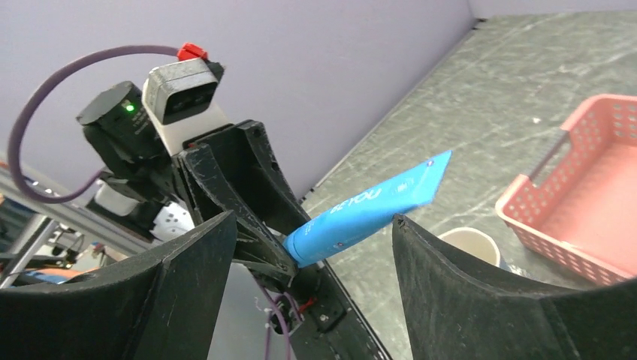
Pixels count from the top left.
Measured along the approach axis, the fingertips are short of the blue toothpaste seen at (361,215) by 0.023 m.
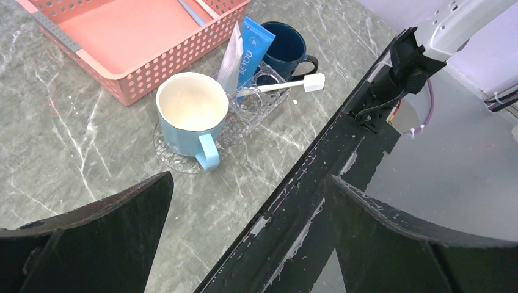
Measured along the approach axis, the fingertips are short of the blue toothpaste seen at (258,38) by 0.248 m.
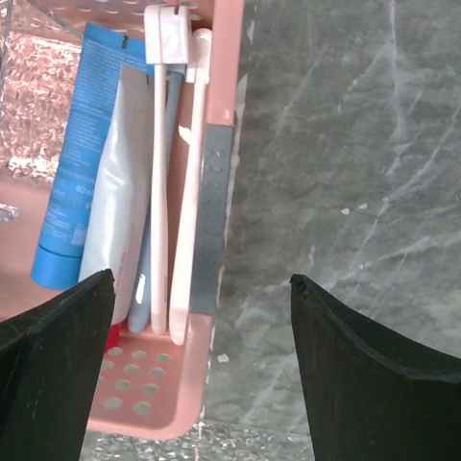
Measured along the approach axis, the fingertips are short of the toothbrush seen at (197,76) by 0.113 m.
